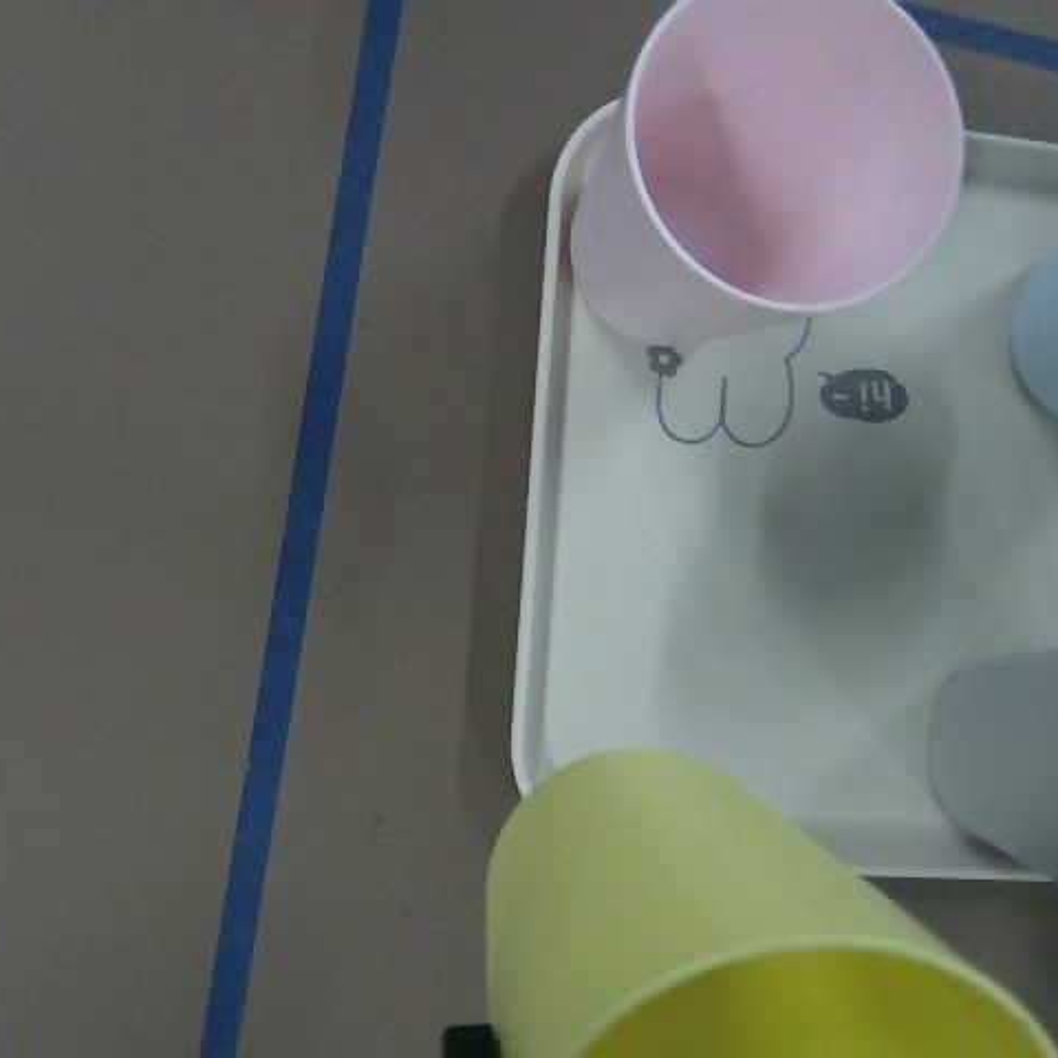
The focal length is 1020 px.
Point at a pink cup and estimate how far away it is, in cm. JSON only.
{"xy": [774, 175], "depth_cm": 28.4}
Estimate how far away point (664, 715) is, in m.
0.302
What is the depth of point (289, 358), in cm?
29.3
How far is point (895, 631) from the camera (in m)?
0.313
